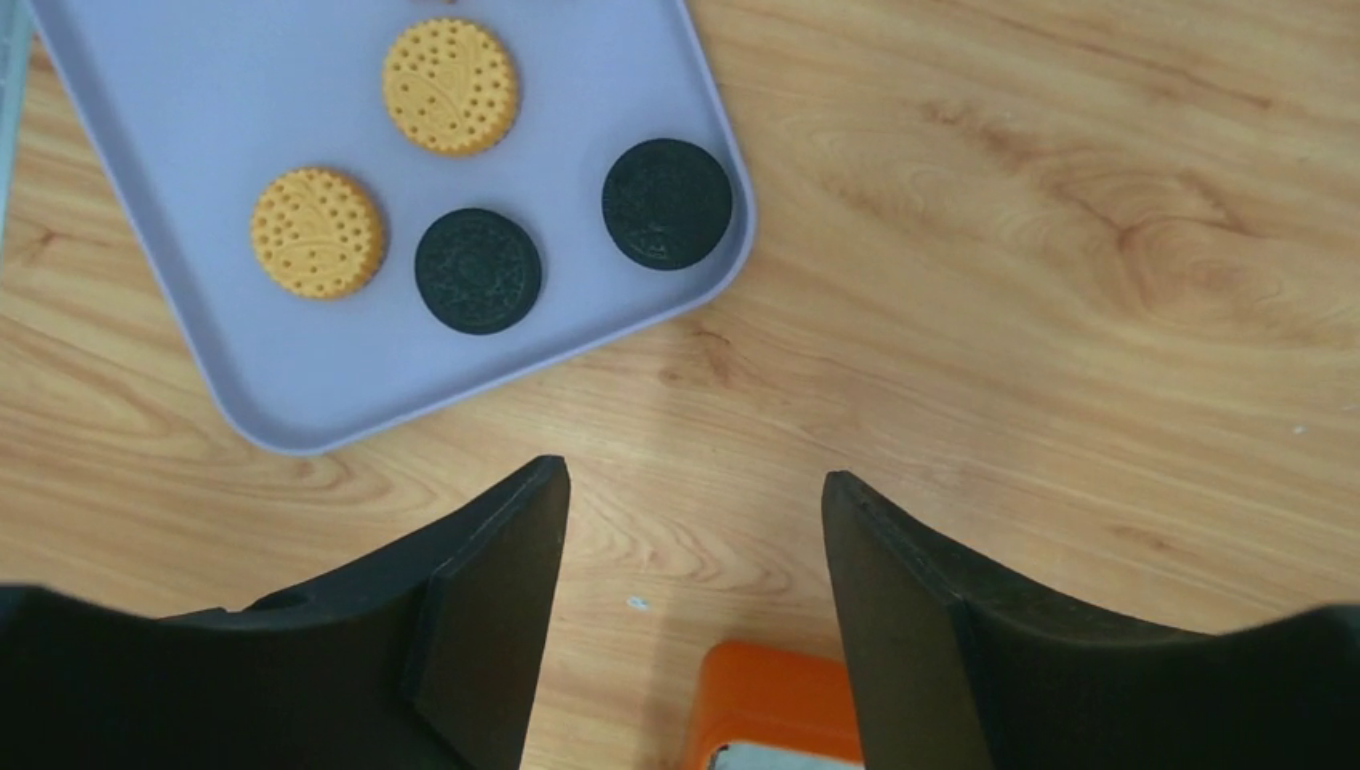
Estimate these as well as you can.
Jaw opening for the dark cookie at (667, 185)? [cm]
4.6 cm.

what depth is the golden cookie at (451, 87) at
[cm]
24.5 cm.

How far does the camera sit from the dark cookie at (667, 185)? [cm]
24.8 cm.

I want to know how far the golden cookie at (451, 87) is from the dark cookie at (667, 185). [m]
0.085 m.

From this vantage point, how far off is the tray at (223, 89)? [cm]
25.9 cm.

